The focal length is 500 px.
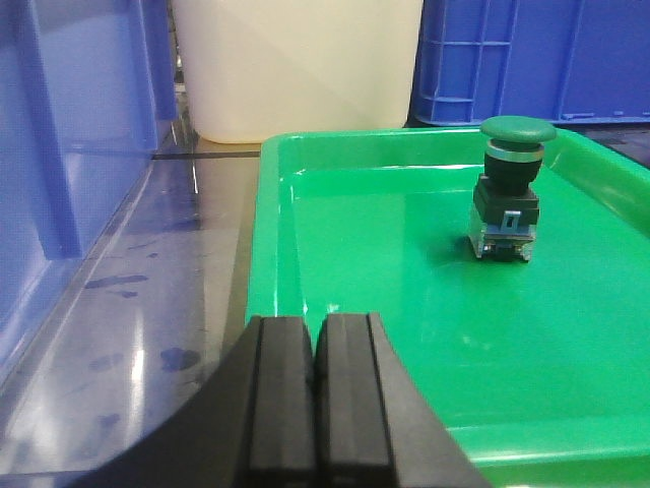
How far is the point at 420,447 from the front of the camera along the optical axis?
0.071 meters

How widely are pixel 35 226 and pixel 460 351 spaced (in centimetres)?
20.3

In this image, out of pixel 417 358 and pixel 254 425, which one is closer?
pixel 254 425

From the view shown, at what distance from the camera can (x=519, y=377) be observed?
209mm

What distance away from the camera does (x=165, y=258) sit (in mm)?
297

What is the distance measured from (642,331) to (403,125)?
333mm

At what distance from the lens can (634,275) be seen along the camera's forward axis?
277 mm

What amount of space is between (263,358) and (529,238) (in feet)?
0.741

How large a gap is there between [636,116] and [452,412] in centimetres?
49.0

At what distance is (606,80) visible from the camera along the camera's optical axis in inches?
20.46

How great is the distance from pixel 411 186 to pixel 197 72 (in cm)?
22.5

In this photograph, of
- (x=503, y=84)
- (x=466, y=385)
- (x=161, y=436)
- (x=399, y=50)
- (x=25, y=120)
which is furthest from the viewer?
(x=503, y=84)

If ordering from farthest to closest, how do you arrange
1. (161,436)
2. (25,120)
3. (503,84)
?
1. (503,84)
2. (25,120)
3. (161,436)

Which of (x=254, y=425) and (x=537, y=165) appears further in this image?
(x=537, y=165)

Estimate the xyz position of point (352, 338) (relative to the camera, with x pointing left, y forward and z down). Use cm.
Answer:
(-0.8, 9.9, 2.3)

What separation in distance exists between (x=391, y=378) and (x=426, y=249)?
224 millimetres

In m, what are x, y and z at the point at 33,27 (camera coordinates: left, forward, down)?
(0.124, 0.221, -0.086)

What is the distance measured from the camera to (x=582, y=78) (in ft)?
1.694

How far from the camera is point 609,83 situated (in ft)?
1.711

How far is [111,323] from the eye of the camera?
241 millimetres

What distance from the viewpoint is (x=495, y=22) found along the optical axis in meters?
0.484

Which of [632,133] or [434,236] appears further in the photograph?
[632,133]

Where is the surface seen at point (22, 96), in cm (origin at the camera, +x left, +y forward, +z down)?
(13.0, 22.3, -5.7)
